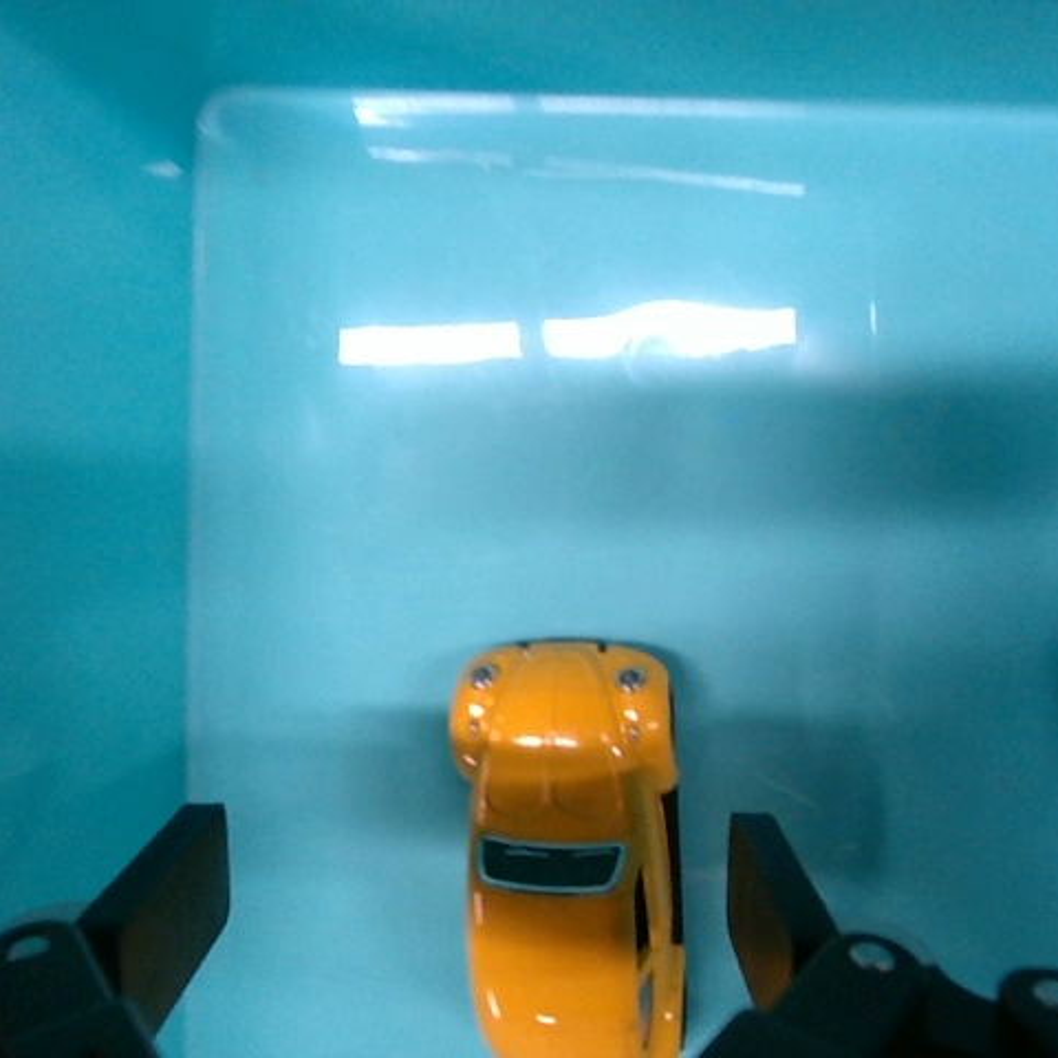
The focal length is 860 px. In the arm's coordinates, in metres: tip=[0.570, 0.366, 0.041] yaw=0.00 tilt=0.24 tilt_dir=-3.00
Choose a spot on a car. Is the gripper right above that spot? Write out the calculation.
Car: at (567, 884)
Where the gripper would land: (498, 831)
Error right in the picture: about 0.015 m
Error up in the picture: about -0.010 m
Picture right, in the arm's axes = (cos(yaw), sin(yaw)) = (cos(0.00), sin(0.00)) = (1.000, 0.000)
Picture up, in the arm's axes = (-sin(yaw), cos(yaw)) = (0.000, 1.000)
Move = error right * picture right + error up * picture up = 0.015 * (1.000, 0.000) + (-0.010) * (0.000, 1.000) = (0.015, -0.010) m
Goal = tip + move = (0.570, 0.366) + (0.015, -0.010) = (0.585, 0.356) m
Distance to move = sqrt(0.015^2 + (-0.010)^2) = 0.018 m
Lined up (within 0.02 m)? 0.018 < 0.02, so yes
